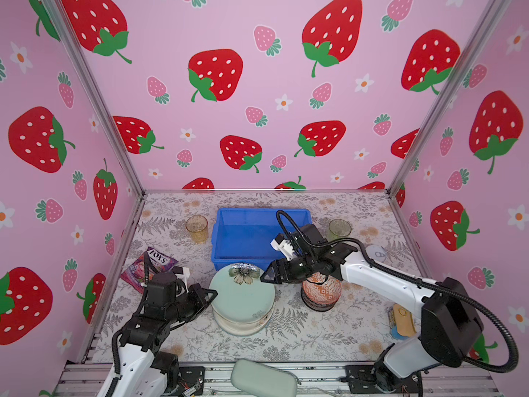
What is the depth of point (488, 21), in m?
0.743
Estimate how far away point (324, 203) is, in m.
1.199
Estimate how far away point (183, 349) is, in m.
0.819
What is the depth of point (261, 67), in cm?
86.3
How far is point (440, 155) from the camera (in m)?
0.960
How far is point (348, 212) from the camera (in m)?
1.169
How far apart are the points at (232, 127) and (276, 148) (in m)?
0.203
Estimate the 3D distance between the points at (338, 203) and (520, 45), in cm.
70.9
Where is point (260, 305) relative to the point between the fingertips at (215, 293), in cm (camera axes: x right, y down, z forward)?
13.4, 2.9, -2.1
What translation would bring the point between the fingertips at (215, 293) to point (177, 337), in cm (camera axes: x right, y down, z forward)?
-12.7, 15.4, 5.1
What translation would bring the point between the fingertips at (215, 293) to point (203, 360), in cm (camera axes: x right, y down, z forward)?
-3.7, 20.3, 0.9
